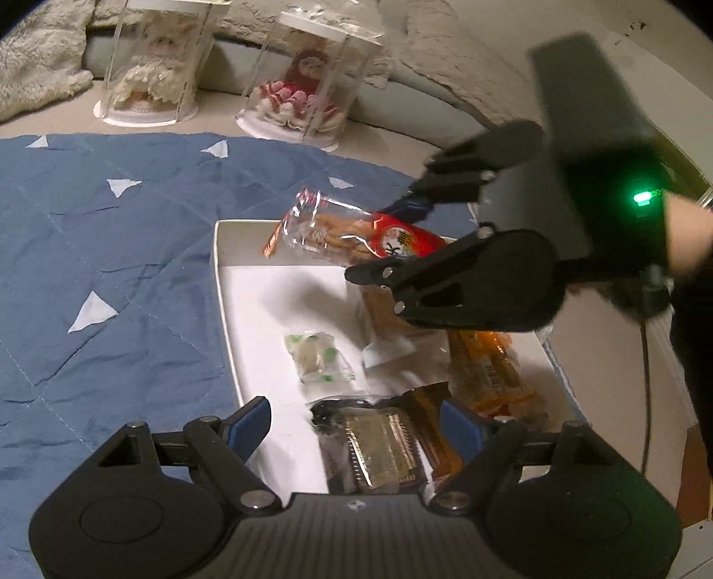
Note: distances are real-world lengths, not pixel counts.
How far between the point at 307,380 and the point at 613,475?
19.9 centimetres

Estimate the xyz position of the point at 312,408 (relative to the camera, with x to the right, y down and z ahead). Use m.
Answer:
(-0.029, 0.056, 0.219)

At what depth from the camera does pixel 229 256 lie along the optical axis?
27.2cm

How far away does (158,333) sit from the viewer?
220 mm

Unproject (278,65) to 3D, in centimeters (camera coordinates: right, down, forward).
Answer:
(-13.7, -46.3, 44.6)

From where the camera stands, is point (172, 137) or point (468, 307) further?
point (172, 137)

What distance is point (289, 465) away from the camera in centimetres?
21.0

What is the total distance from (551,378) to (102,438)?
0.43 m

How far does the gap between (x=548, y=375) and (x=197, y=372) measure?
1.168 feet

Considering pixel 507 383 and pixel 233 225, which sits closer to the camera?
pixel 233 225

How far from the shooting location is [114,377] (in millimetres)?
187

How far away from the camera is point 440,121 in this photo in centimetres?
77.5

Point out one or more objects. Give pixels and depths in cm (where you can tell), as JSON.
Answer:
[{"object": "white tray", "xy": [221, 285]}, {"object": "green-spotted candy", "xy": [317, 356], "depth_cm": 24.0}, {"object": "dark packet", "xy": [374, 450], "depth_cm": 20.3}, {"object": "biscuit pack", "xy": [351, 234], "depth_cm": 21.3}]

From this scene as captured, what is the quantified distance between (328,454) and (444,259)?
0.471 feet

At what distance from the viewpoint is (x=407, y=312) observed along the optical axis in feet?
0.59

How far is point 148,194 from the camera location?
0.28 meters

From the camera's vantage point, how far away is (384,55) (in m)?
0.60

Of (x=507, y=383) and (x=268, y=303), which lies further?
(x=507, y=383)
